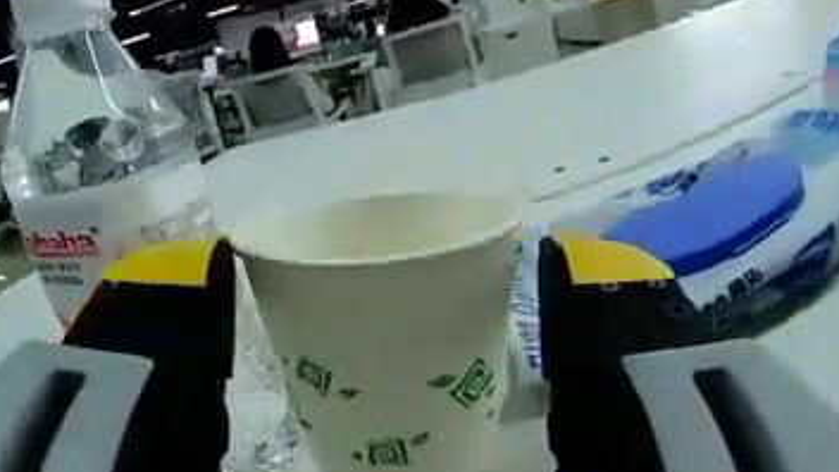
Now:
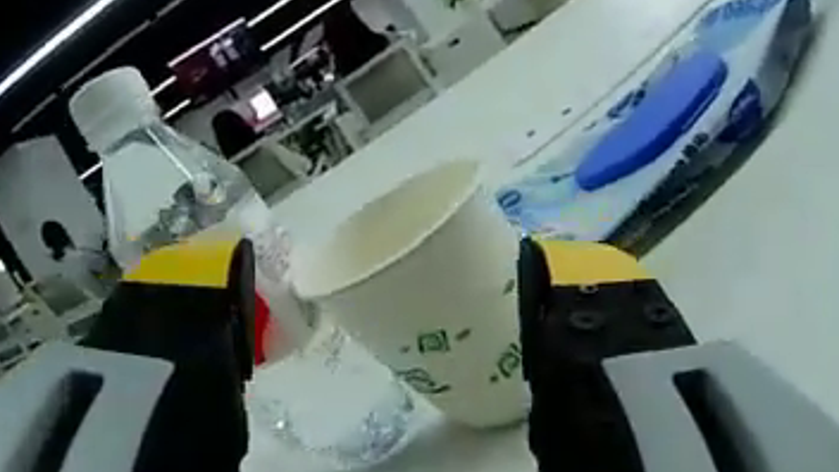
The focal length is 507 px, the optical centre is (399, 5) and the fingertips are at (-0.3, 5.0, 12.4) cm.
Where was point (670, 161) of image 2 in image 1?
[709, 290]
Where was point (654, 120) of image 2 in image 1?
[703, 229]
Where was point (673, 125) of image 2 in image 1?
[724, 244]
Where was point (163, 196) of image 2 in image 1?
[59, 127]
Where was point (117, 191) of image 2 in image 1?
[33, 98]
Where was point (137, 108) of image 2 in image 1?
[80, 4]
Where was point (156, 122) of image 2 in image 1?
[101, 30]
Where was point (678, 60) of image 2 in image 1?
[746, 154]
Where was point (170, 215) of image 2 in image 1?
[53, 152]
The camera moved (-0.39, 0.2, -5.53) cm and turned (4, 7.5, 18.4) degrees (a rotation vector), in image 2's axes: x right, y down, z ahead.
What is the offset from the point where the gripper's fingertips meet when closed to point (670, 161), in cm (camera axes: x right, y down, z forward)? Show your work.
Match in image 1: (709, 290)
Lens distortion: too large to triangulate
Depth: about 19.1 cm
Right of the camera: about 11.9 cm
Down from the camera: about 6.8 cm
From the fingertips = (right, down, depth) - fingertips = (11.9, 6.8, 19.1) - (-0.3, 5.0, 12.4) = (12.2, 1.8, 6.7) cm
Would closing now pinch that exact spot? no
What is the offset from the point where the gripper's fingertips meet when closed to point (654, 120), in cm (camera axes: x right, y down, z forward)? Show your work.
Match in image 1: (703, 229)
Lens distortion: too large to triangulate
Depth: about 23.5 cm
Right of the camera: about 13.3 cm
Down from the camera: about 6.0 cm
From the fingertips = (right, down, depth) - fingertips = (13.3, 6.0, 23.5) - (-0.3, 5.0, 12.4) = (13.6, 1.0, 11.1) cm
Would closing now pinch that exact spot? no
